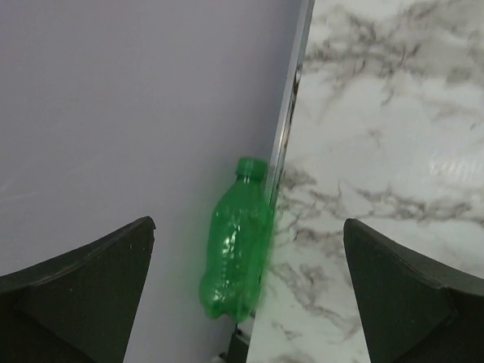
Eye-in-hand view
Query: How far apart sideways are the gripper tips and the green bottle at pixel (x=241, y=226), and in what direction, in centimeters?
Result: left: 1.4
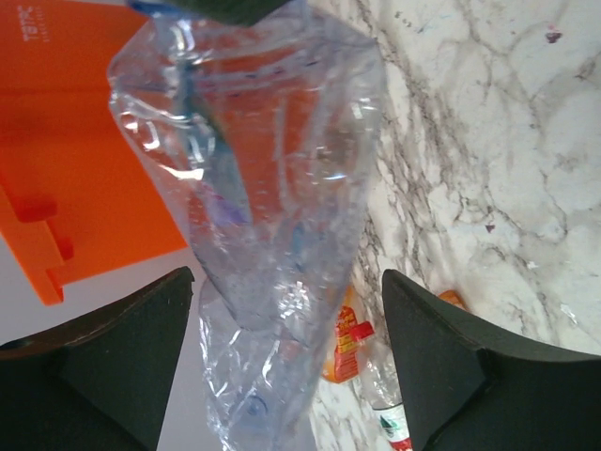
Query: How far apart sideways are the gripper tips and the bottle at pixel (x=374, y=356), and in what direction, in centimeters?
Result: right: 9.7
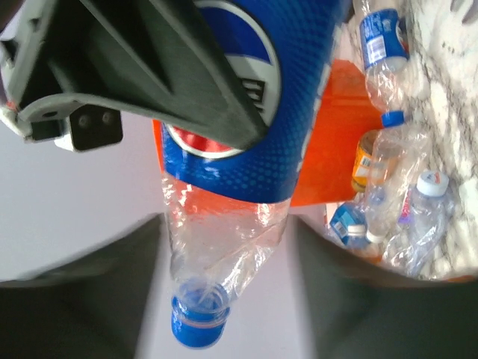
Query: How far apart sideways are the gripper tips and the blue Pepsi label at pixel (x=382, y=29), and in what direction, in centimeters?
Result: right: 21.5
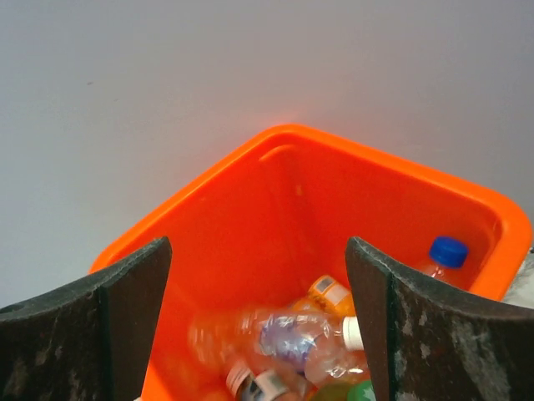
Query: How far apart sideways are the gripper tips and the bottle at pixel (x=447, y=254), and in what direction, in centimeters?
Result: right: 16.6
